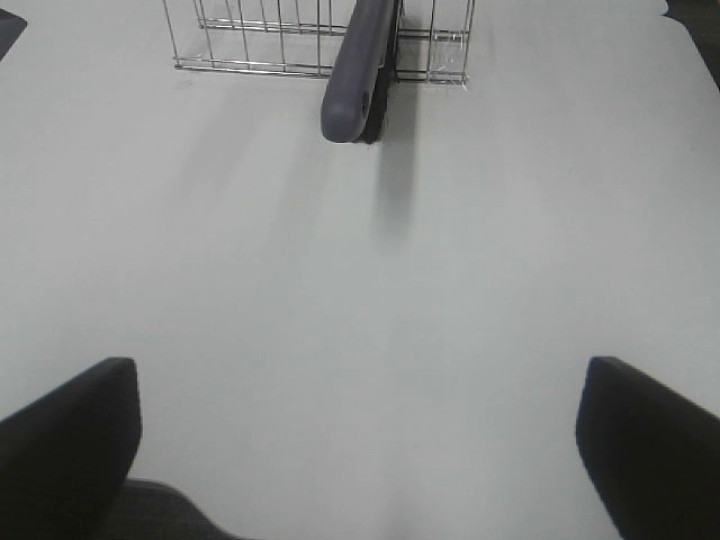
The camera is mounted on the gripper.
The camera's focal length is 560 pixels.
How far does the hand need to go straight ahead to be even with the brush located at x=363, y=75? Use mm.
278
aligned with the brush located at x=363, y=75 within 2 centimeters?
No
